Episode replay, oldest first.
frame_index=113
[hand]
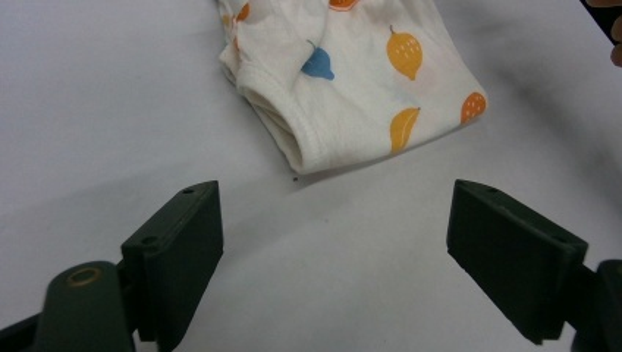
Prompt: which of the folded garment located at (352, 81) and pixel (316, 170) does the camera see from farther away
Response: Of the folded garment located at (352, 81) and pixel (316, 170), the one sitting further away is the folded garment located at (352, 81).

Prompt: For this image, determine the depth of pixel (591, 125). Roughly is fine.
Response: The depth of pixel (591, 125) is 0.29 m.

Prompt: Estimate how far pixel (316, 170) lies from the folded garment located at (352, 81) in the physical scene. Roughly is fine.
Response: The segment joining the folded garment located at (352, 81) and pixel (316, 170) has a length of 0.06 m.

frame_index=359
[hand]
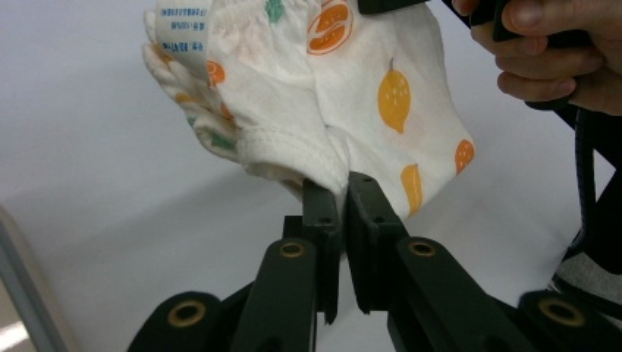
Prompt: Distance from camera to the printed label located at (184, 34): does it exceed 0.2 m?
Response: No

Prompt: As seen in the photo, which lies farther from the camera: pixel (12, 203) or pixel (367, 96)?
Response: Depth comparison of pixel (12, 203) and pixel (367, 96): the farther is pixel (12, 203).

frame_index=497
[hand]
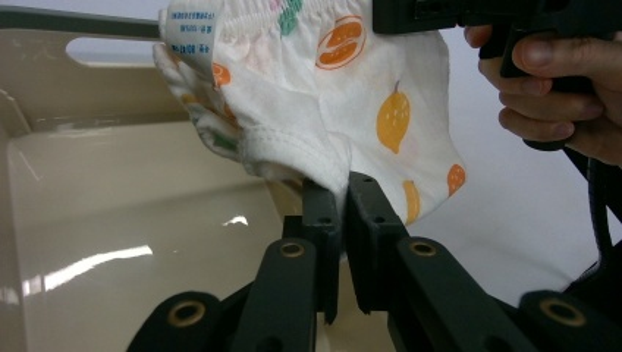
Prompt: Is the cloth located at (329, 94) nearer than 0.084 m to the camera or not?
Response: No

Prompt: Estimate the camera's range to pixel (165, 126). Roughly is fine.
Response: The camera sees pixel (165, 126) at a depth of 0.27 m.

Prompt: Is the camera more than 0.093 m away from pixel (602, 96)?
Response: Yes

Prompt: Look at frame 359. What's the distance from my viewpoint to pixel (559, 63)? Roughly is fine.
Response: Pixel (559, 63) appears at a camera distance of 0.18 m.

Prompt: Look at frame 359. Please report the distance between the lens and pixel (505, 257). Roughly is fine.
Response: Along the camera's viewing axis, pixel (505, 257) is 0.32 m out.

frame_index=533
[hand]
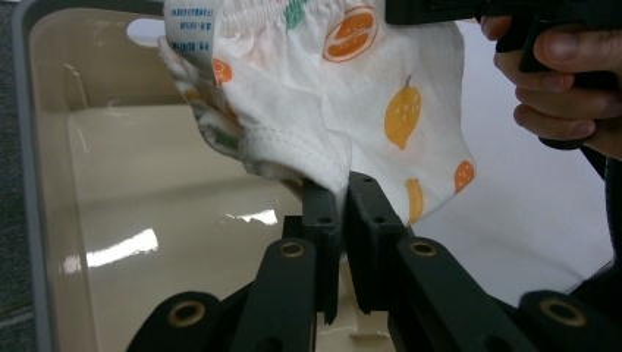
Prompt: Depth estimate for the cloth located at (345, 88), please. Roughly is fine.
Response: In camera coordinates, the cloth located at (345, 88) has a depth of 0.14 m.

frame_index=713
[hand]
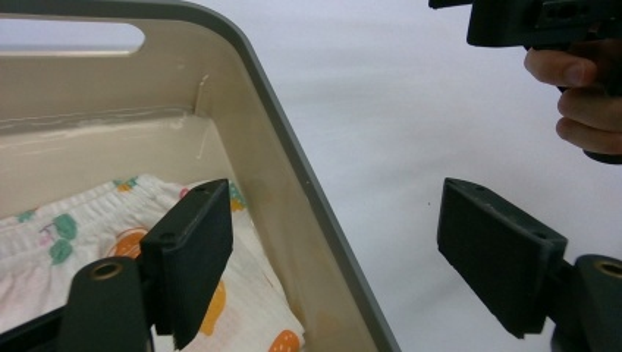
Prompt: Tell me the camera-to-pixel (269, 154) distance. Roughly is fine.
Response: Pixel (269, 154) is at a depth of 0.20 m.

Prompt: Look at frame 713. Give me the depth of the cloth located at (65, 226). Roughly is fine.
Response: The camera is separated from the cloth located at (65, 226) by 0.17 m.

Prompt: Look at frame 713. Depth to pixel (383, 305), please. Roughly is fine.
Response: From where the picture was taken, pixel (383, 305) is about 0.25 m away.

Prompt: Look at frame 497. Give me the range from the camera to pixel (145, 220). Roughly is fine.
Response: The camera is separated from pixel (145, 220) by 0.23 m.

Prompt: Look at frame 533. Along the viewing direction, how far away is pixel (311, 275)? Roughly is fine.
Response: Pixel (311, 275) sits 0.06 m from the camera.

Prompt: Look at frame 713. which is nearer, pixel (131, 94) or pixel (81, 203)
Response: Of pixel (131, 94) and pixel (81, 203), the camera is closer to pixel (81, 203).

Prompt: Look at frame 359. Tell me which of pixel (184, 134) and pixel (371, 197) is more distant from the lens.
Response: Checking pixel (184, 134) against pixel (371, 197), the farther from the camera turns out to be pixel (184, 134).

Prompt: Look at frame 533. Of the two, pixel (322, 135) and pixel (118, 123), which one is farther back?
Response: Comparing how far pixel (322, 135) and pixel (118, 123) are from the camera, the farther is pixel (118, 123).

